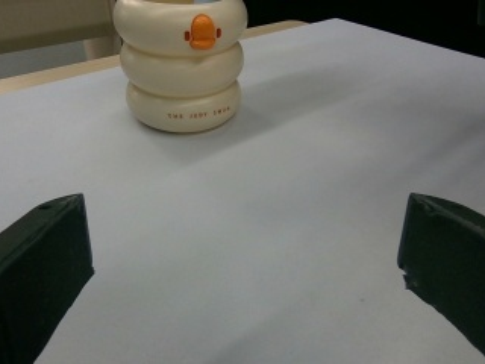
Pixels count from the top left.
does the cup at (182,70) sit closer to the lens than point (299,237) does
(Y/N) N
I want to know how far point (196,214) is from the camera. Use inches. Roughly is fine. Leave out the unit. 8
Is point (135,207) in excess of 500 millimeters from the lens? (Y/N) N
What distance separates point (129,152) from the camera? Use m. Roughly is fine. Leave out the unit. 0.26
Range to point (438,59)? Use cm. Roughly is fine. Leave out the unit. 47
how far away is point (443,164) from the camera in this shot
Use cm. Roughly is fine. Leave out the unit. 28
